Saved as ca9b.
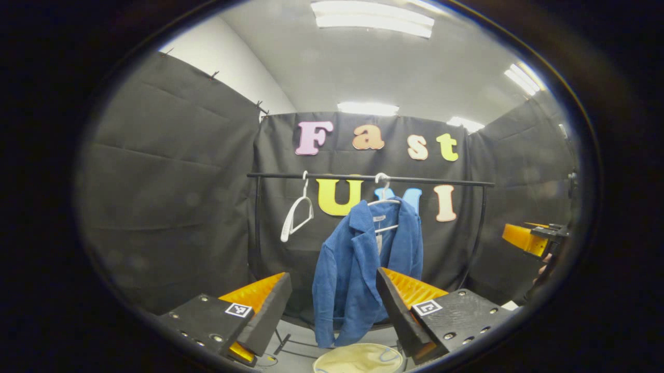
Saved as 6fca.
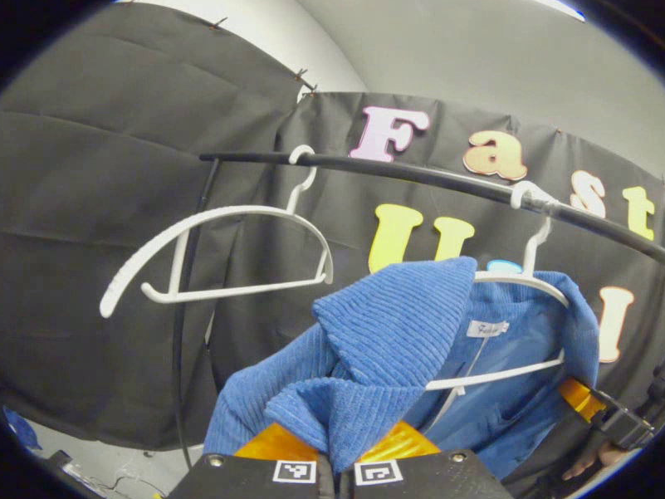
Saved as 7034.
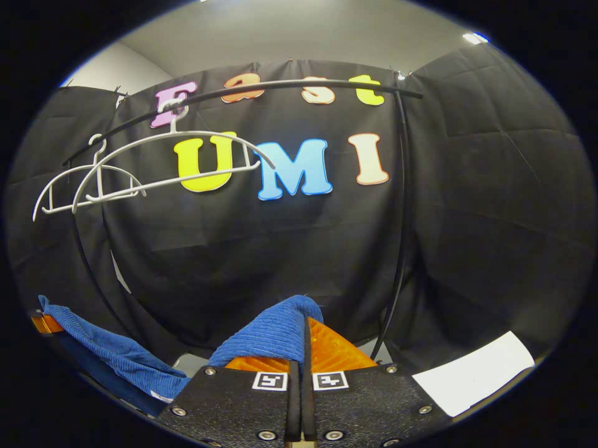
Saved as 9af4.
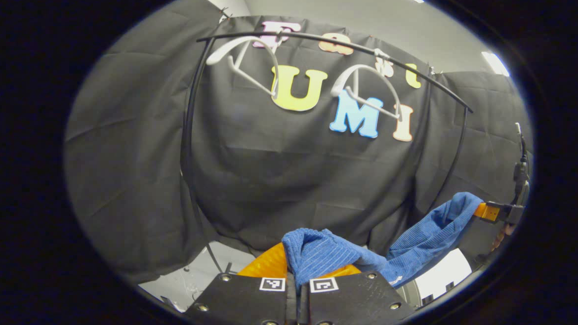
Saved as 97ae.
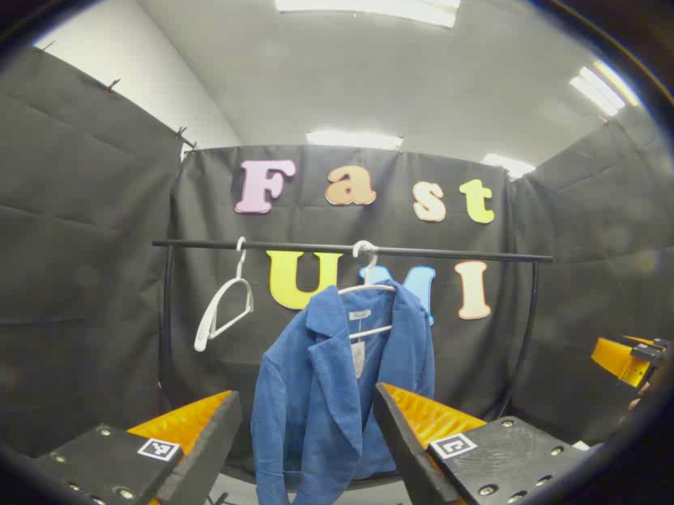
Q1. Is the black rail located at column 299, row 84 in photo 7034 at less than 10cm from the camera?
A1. No.

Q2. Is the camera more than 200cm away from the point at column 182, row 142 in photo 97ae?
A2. No.

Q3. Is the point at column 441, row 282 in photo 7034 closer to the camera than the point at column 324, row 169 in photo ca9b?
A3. Yes.

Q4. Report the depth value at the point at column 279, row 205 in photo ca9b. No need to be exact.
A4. 113cm.

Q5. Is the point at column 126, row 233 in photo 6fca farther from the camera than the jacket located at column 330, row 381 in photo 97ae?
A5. Yes.

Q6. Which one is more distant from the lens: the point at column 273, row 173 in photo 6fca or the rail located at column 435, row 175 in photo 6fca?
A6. The point at column 273, row 173 in photo 6fca.

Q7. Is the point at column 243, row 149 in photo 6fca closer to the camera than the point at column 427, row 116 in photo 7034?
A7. No.

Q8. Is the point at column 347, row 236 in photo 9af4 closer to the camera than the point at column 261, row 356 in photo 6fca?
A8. No.

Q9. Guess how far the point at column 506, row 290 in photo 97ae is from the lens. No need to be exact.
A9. 99cm.

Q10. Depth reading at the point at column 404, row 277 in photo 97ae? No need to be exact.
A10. 107cm.

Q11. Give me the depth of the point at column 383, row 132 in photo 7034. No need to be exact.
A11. 89cm.

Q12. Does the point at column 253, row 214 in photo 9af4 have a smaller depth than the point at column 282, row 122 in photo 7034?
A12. No.

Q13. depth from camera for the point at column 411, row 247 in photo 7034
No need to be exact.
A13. 91cm.

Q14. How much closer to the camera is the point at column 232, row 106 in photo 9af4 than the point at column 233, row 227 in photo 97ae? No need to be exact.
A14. 35cm.

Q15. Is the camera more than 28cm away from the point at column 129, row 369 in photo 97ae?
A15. Yes.

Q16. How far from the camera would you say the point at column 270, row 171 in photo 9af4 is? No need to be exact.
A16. 92cm.

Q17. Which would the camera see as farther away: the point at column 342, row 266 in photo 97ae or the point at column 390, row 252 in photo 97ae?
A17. The point at column 342, row 266 in photo 97ae.

